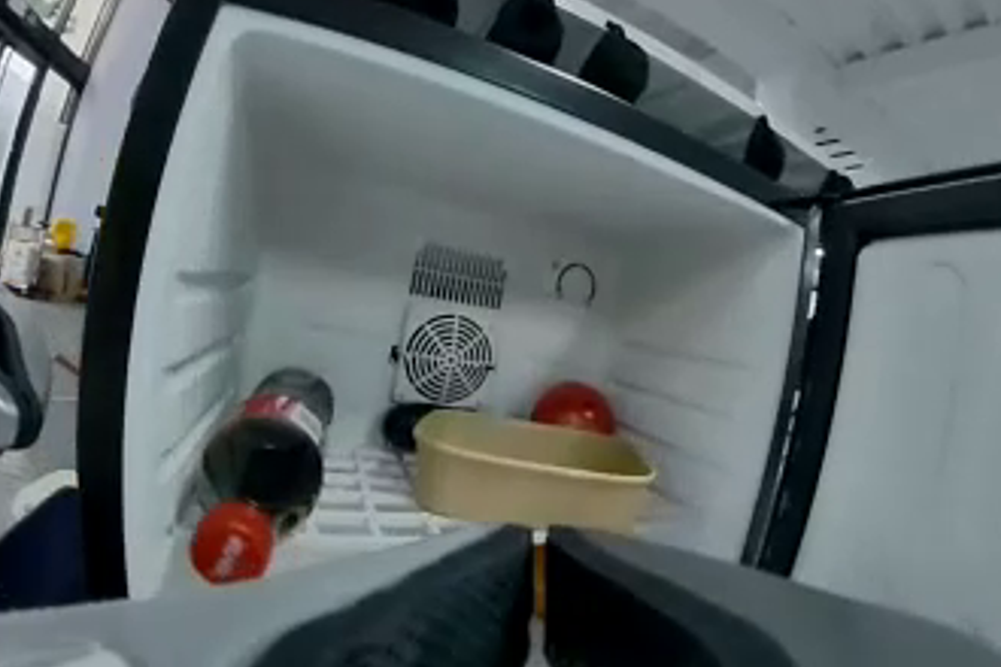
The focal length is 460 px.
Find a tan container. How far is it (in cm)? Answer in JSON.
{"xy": [532, 468], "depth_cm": 26.9}
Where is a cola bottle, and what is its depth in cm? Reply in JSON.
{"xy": [262, 456], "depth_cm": 18.3}
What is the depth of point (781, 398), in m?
0.301
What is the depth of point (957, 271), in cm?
19.5
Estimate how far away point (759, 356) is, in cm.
32.4
